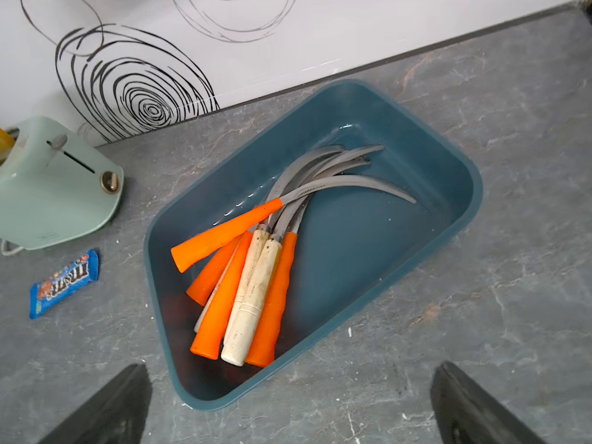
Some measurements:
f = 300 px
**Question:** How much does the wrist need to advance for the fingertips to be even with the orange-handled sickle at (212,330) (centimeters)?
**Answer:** 16.9 centimeters

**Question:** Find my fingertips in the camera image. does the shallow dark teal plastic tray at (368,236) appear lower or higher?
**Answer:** Higher

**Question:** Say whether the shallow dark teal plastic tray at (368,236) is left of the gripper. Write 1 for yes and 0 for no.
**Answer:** 0

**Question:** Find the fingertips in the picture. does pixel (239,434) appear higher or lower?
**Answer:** Lower

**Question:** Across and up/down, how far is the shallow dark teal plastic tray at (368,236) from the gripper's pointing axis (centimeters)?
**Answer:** Right: 8.9 centimeters, down: 9.6 centimeters

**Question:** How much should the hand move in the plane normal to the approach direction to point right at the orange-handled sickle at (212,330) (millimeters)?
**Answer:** Left: 87 millimeters, down: 161 millimeters

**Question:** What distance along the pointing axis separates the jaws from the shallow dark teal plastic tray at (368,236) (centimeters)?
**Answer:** 24.4 centimeters

